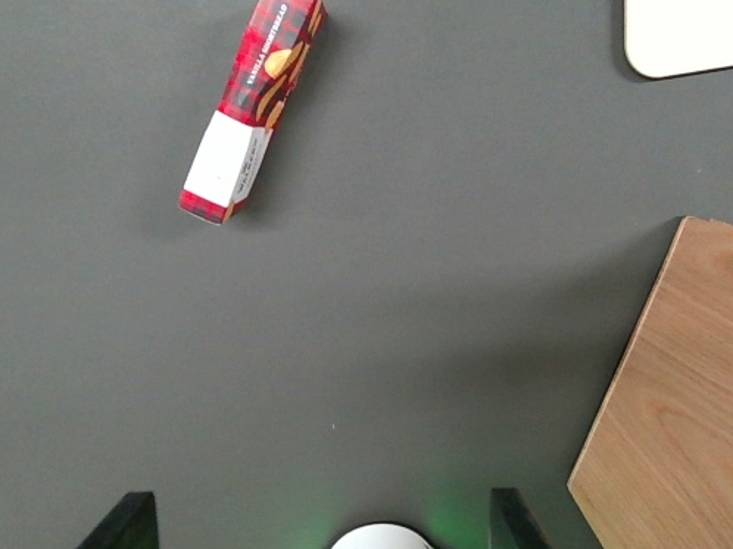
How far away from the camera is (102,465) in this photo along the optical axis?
679 mm

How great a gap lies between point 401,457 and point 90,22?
1.871ft

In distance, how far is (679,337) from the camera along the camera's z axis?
22.32 inches

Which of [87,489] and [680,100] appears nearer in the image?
[680,100]

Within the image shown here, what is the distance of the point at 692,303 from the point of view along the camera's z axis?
56.3cm

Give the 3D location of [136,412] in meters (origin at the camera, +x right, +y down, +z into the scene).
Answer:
(-0.272, 0.164, 0.661)

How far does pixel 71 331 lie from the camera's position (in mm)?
633

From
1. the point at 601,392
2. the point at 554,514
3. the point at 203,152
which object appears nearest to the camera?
the point at 203,152

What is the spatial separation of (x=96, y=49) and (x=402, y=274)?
377mm

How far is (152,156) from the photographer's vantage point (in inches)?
23.14

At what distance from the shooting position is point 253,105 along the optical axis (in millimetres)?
481

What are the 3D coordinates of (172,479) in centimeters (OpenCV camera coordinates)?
(-23.9, 25.3, 68.7)

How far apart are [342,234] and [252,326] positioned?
0.14 meters

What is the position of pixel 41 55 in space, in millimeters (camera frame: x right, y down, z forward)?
(-313, -211, 560)

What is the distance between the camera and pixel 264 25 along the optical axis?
0.47m

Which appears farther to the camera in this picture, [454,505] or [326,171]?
[454,505]

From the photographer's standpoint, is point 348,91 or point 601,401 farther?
point 601,401

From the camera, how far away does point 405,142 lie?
592 millimetres

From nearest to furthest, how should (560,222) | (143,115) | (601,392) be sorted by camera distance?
(143,115) < (560,222) < (601,392)

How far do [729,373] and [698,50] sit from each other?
0.32 metres

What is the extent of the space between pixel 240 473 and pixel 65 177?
15.36 inches

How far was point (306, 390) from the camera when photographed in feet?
2.17

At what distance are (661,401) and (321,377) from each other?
36.0 cm
